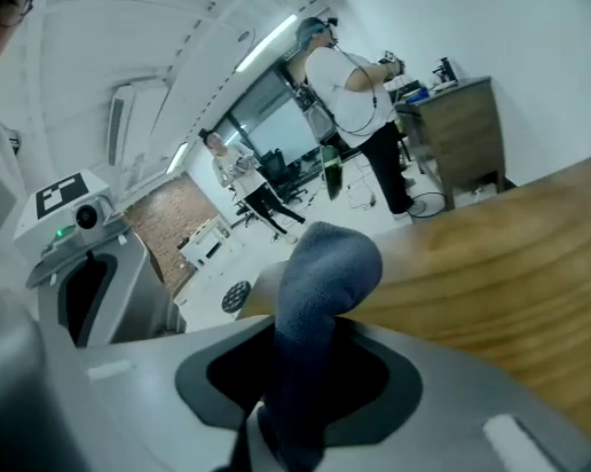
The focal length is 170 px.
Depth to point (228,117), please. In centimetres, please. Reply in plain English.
The range from the camera to point (228,117) is 374.5 centimetres.

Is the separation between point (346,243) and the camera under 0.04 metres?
No

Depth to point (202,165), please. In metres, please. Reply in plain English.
Looking through the camera, point (202,165) is about 4.234 metres away.

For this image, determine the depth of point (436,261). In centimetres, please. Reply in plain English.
The z-distance from the camera to point (436,261) is 12.3 centimetres.

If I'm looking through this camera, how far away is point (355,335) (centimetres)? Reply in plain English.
The range from the camera to point (355,335) is 7.5 centimetres.

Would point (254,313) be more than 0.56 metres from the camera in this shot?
No

